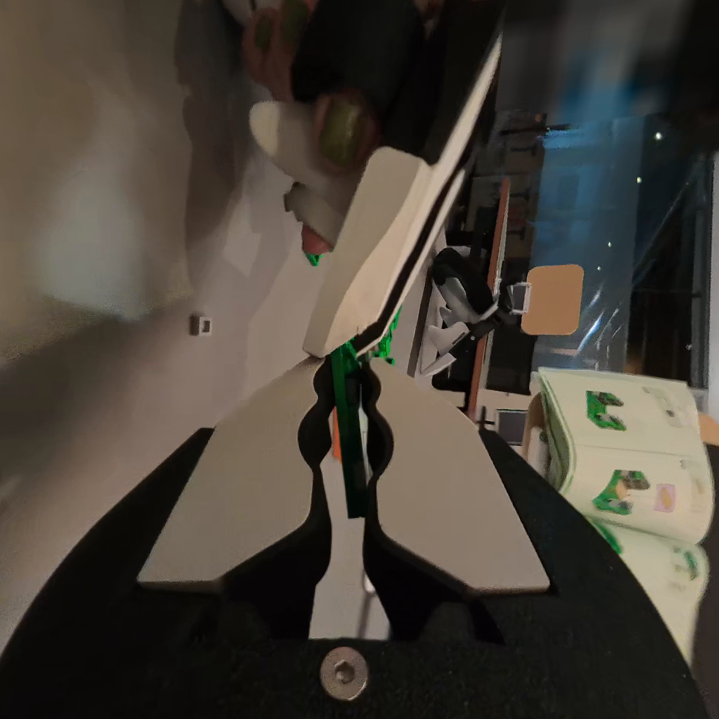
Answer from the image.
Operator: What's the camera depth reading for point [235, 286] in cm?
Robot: Its depth is about 18.3 cm.
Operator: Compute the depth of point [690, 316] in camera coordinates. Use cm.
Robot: The camera is 382.5 cm from point [690, 316].
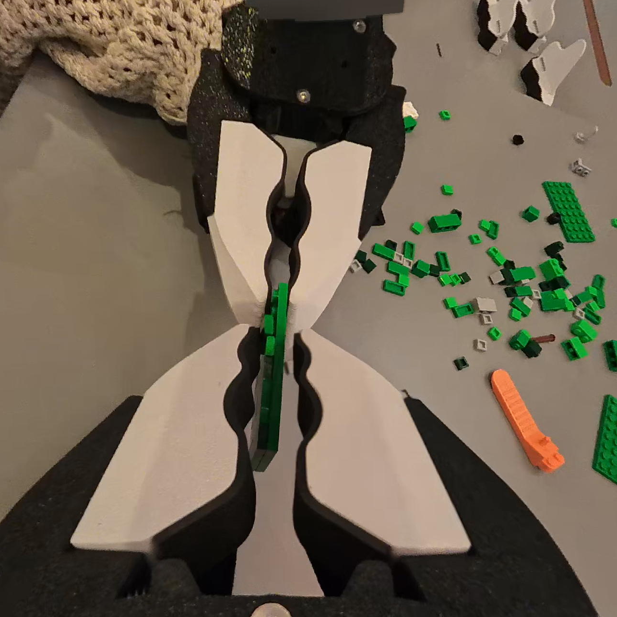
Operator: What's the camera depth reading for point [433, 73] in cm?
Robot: Its depth is about 41.8 cm.
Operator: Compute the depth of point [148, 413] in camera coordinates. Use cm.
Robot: The camera is 8.3 cm from point [148, 413].
